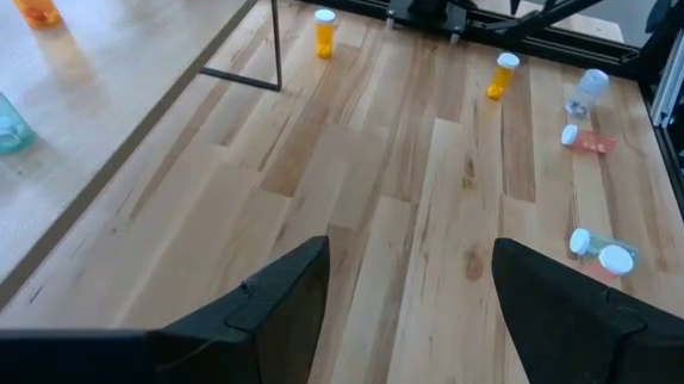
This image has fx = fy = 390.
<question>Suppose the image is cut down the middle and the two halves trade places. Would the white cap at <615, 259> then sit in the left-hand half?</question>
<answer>Yes</answer>
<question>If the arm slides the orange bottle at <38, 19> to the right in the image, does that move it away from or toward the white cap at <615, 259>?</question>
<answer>Toward</answer>
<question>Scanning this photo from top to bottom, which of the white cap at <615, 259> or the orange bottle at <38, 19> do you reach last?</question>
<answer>The white cap</answer>
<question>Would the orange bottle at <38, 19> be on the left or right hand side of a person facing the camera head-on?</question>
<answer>Right</answer>
